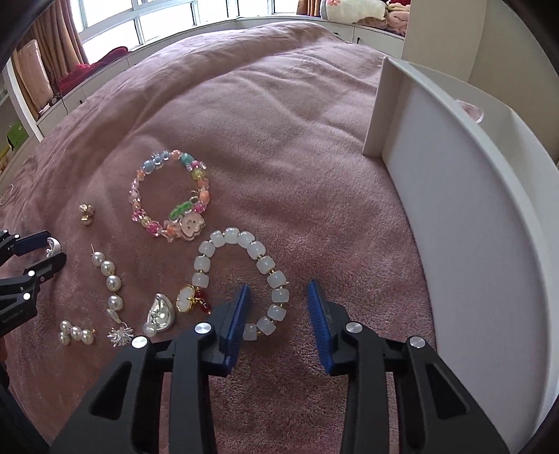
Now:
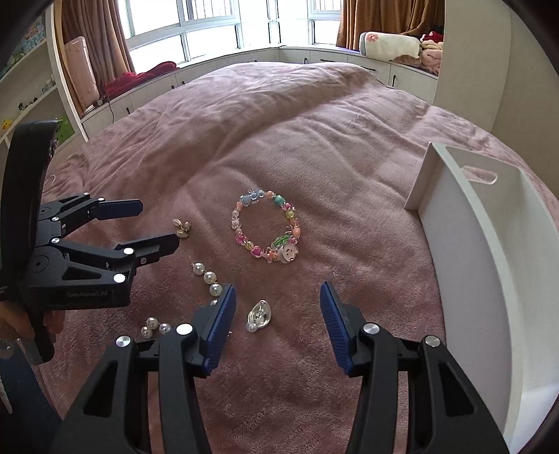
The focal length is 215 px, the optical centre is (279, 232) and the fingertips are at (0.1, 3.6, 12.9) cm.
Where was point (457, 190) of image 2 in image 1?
[435, 108]
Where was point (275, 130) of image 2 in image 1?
[201, 86]
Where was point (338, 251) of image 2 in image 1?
[261, 217]
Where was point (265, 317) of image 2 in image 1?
[168, 315]
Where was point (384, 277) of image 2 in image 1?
[331, 251]
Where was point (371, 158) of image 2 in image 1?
[317, 100]
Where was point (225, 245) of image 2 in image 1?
[123, 225]
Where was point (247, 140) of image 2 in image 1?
[168, 103]
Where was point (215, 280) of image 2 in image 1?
[112, 271]
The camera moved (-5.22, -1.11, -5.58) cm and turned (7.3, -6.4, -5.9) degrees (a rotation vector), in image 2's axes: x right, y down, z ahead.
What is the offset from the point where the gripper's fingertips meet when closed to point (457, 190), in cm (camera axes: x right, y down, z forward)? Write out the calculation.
Match in image 1: (435, 108)
Lens distortion: too large to triangulate
Depth by eye ≈ 13.2 cm
Right of the camera ≈ 15.0 cm
Down from the camera ≈ -3.5 cm
Offset = (right, down, depth) - fingertips = (15.0, -3.5, 13.2) - (0.1, 3.6, 12.9) = (14.9, -7.1, 0.3) cm
Is that point where the fingertips would close? no
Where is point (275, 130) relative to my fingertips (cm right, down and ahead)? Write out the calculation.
Match in image 1: (201, 86)
Lens distortion: too large to triangulate
Depth by eye ≈ 31.0 cm
Right of the camera ≈ -0.5 cm
Down from the camera ≈ -15.9 cm
Offset = (right, down, depth) - fingertips = (-0.5, -15.9, 31.0) - (0.1, 3.6, 12.9) = (-0.6, -19.5, 18.1) cm
Is that point where the fingertips would close? no
